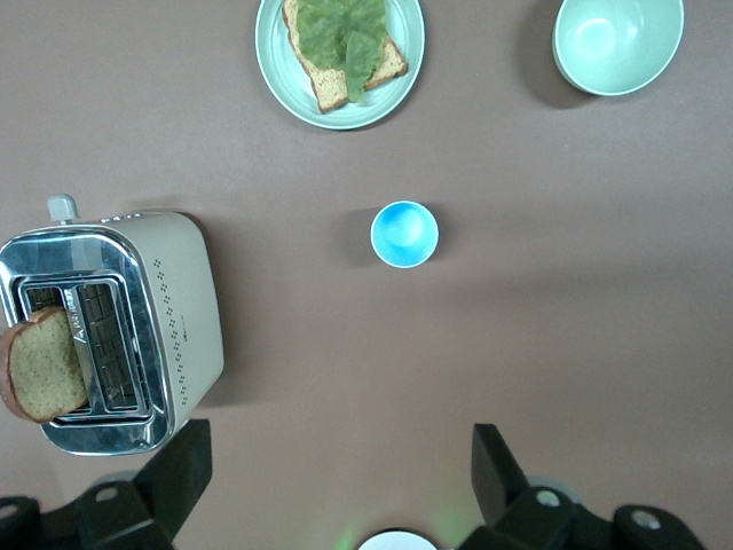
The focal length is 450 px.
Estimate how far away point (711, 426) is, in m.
0.639
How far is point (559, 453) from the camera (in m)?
0.657
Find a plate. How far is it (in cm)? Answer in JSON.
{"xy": [283, 73], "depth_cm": 54.0}
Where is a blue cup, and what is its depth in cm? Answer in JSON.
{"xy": [403, 228], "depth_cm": 58.2}
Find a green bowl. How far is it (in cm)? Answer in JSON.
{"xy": [612, 45], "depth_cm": 52.2}
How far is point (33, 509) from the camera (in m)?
0.099
